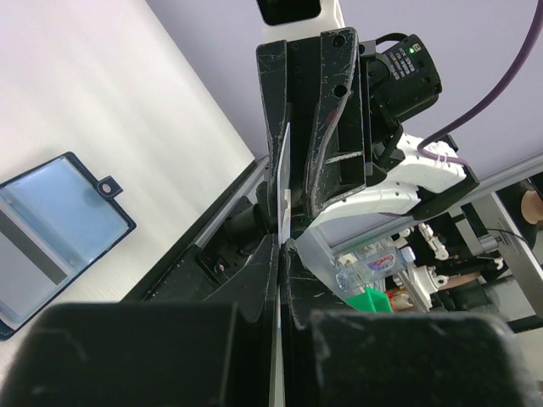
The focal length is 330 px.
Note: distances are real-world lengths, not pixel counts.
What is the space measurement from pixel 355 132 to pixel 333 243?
66.0 centimetres

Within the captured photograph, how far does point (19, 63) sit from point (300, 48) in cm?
33.0

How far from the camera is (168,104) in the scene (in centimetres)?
55.2

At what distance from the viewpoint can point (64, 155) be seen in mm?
331

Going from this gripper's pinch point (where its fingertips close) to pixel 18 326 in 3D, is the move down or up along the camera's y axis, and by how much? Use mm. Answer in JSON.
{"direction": "down", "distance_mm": 73}

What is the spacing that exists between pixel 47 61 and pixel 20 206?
0.675 ft

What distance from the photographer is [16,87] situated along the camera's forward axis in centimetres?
33.8

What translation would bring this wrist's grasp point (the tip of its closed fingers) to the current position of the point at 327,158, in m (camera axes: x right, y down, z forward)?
(0.028, -0.045, 0.041)

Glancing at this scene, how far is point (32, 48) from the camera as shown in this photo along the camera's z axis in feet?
1.231

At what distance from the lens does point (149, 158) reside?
45.6 cm

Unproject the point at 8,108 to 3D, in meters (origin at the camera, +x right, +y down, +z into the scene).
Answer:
(-0.262, -0.094, 0.322)

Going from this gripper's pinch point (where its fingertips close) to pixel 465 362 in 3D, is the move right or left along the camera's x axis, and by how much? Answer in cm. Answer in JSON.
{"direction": "right", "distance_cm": 1.7}

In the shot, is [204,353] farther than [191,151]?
No

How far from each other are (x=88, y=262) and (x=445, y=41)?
2.241ft

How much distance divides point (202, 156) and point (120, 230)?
9.87 inches

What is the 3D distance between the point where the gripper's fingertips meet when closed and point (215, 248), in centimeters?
33.4

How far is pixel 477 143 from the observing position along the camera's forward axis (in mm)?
680

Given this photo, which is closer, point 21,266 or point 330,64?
point 330,64

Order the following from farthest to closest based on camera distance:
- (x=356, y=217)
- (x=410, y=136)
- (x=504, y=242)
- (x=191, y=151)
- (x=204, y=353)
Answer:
(x=504, y=242), (x=356, y=217), (x=191, y=151), (x=410, y=136), (x=204, y=353)

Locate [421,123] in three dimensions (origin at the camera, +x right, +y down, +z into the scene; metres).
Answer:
(0.302, -0.167, 0.683)

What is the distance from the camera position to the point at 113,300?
12.74 inches

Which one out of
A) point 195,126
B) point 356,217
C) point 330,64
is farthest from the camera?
point 356,217

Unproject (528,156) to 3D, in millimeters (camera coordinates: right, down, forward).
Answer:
(518, -98, 672)

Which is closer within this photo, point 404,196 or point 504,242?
point 404,196

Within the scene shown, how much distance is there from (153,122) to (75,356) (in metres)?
0.516

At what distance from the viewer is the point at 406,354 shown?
0.101 feet

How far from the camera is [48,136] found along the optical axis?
344 millimetres
